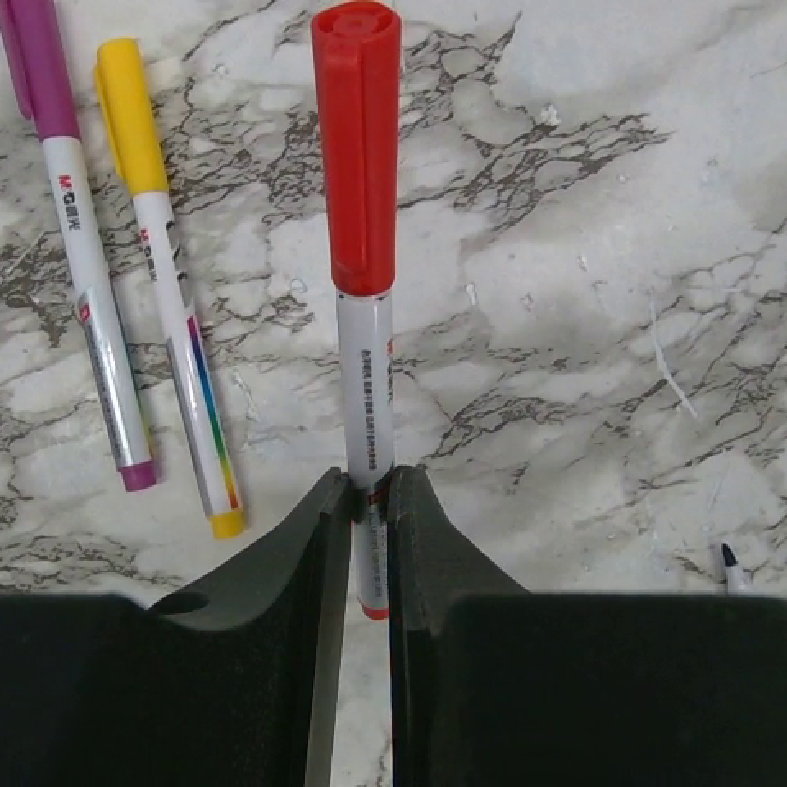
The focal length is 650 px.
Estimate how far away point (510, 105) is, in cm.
19.3
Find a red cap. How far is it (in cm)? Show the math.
Location: (354, 33)
Edges: (323, 148), (395, 148)
Apparent span = 395 - 323 = 72 px
Physical span ≈ 1.0 cm
Depth = focal length · physical span / apparent span = 650 · 1.0 / 72 = 9.0 cm
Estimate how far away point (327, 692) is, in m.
0.099
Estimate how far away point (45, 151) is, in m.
0.175
